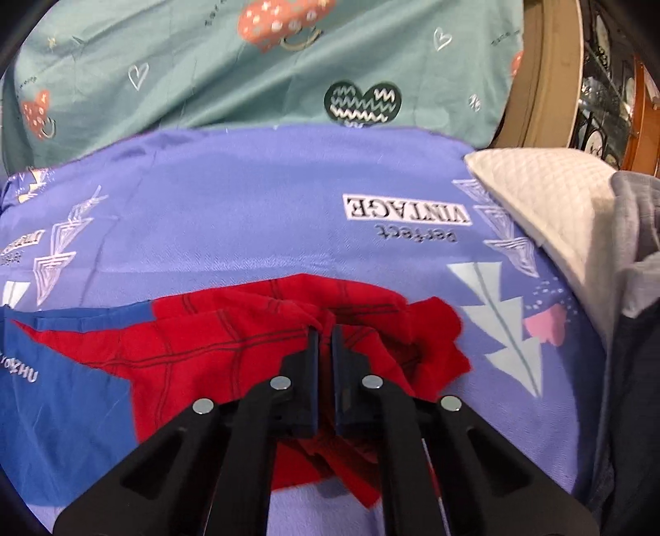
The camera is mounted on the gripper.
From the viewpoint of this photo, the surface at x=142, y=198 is 24.7 centimeters away.
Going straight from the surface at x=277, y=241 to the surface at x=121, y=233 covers 18.6 centimeters.
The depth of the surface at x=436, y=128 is 42.4 centimeters.
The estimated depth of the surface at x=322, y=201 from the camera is 26.7 centimeters.
